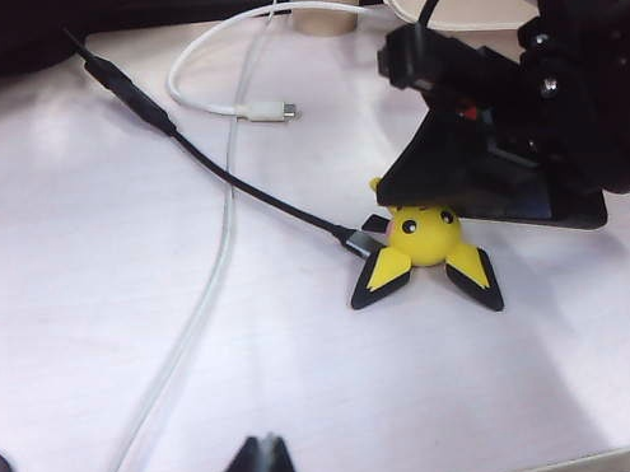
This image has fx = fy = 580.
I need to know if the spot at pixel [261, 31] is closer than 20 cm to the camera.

Nope.

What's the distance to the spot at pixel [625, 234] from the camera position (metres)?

0.279 m.

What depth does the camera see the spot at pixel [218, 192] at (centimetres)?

31.8 cm.

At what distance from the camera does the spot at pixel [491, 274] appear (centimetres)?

25.3 cm.

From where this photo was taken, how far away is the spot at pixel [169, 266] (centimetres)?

27.8 cm.

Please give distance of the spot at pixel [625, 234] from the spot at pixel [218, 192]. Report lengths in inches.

8.2 in.

